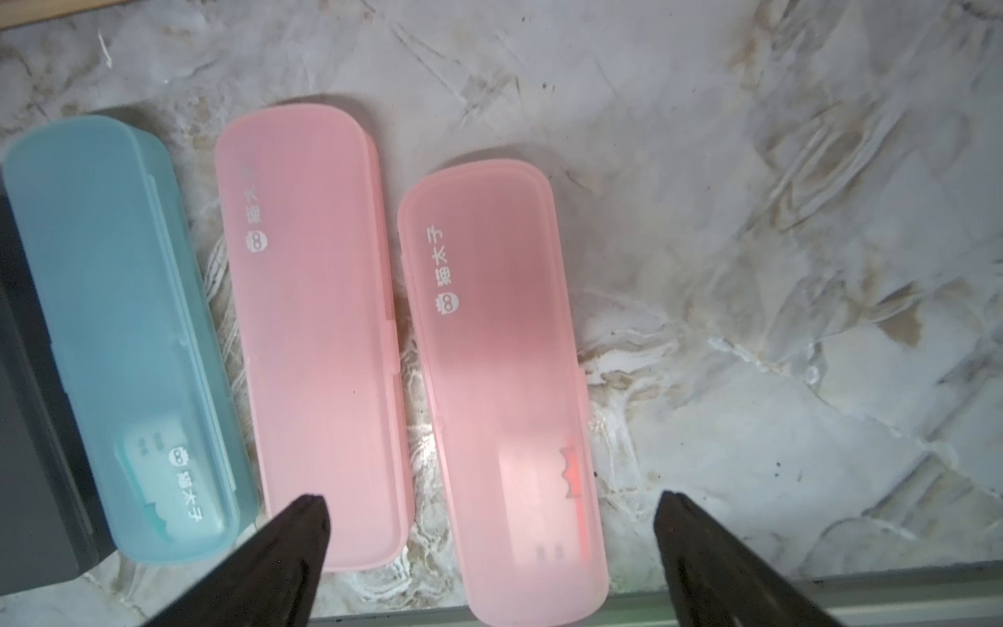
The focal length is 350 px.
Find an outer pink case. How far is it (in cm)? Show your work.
Pixel: (298, 164)
Edge pixels: (289, 105), (349, 569)
Size in pixels = √((349 − 289)² + (569 − 105)²) = 468 px
Real size ≈ 22.1 cm
Distance from the camera = focal length × real size ÷ size in pixels = 350 × 22.1 ÷ 468 = 16.5 cm
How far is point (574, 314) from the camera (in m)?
0.18
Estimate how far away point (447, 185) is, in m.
0.16
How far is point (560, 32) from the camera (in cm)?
16.7
